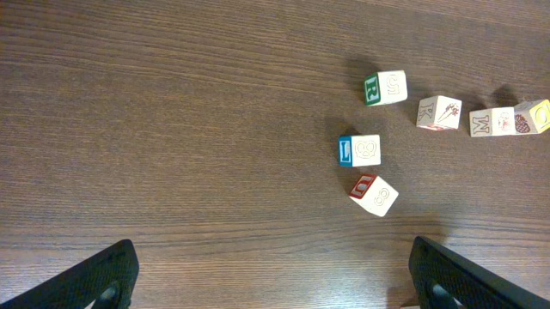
I need the width of the block at x=373, y=193. Use m. A rough figure will do.
I'd estimate 0.04 m.
Let me know the depth of the block at x=373, y=193. Use m. A rough figure will do.
That's 0.28 m.
